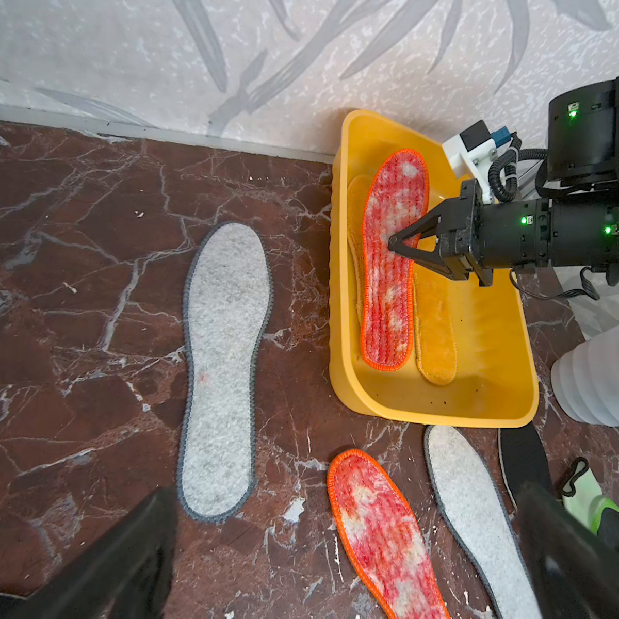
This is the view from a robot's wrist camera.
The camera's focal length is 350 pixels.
Relative to the TCP, is the black insole located at <522, 450> off to the right?
Answer: yes
How far in front of the tool tip does the black insole located at <522, 450> sit along the approach axis, ignoring sideways offset?
Answer: 9.9 inches
